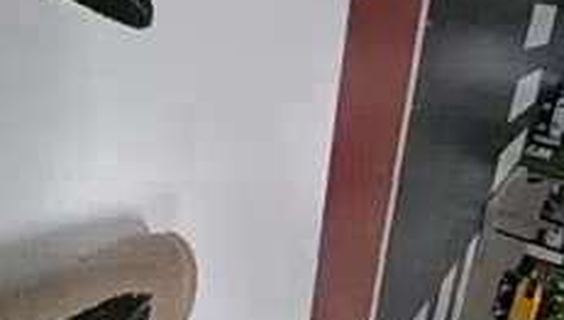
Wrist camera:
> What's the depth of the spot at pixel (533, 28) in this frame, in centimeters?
The depth is 611.7 centimeters.
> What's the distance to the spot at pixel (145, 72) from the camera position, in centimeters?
I'd say 35.0 centimeters.
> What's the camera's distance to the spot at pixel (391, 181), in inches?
Roughly 130.4 inches.
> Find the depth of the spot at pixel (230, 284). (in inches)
That's 19.4 inches.
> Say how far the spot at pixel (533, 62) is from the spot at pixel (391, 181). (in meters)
Looks like 4.562 meters.
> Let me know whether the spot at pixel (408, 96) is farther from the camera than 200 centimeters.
Yes.
